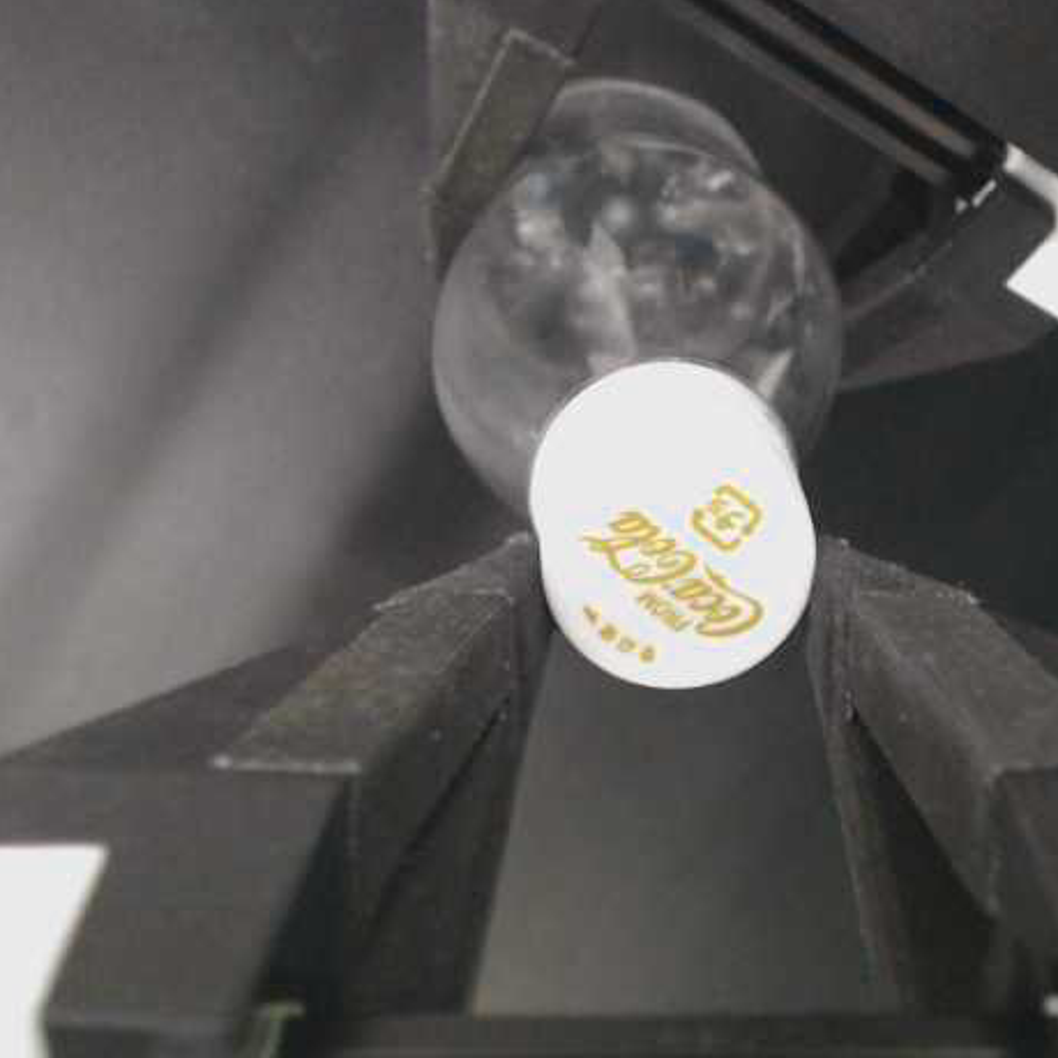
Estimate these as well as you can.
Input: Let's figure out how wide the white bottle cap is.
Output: ~28 mm
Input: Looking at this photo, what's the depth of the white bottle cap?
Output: ~152 mm
